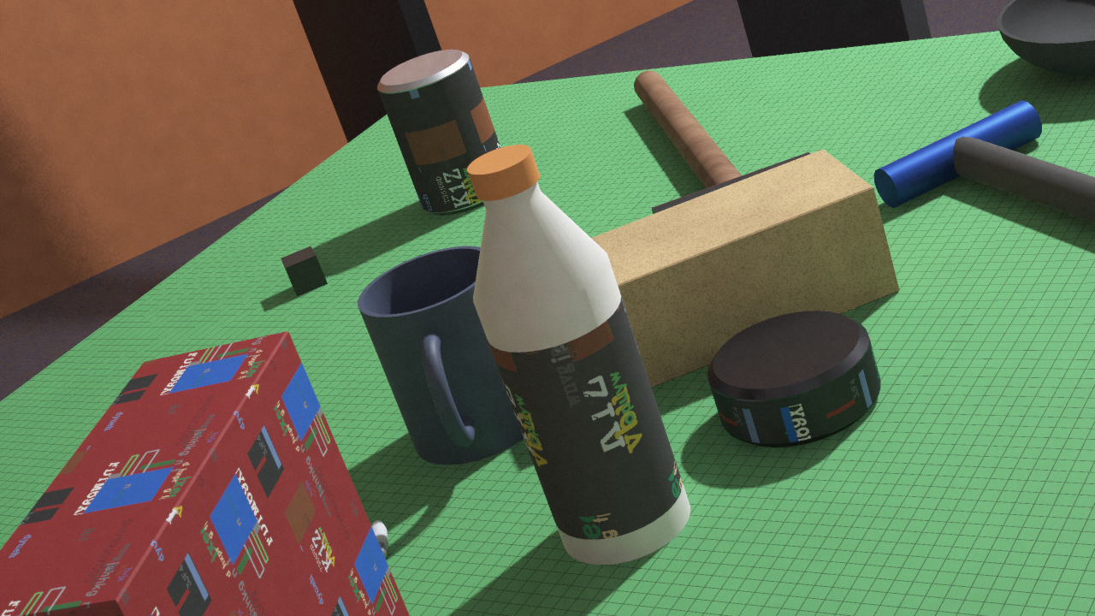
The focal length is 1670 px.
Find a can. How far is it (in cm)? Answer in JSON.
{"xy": [439, 127], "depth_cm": 125.5}
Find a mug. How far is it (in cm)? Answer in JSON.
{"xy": [440, 357], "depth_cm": 87.9}
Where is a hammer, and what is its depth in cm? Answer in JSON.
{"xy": [991, 166], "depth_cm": 101.4}
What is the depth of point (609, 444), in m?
0.771
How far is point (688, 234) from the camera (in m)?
0.946
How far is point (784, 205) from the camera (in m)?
0.940
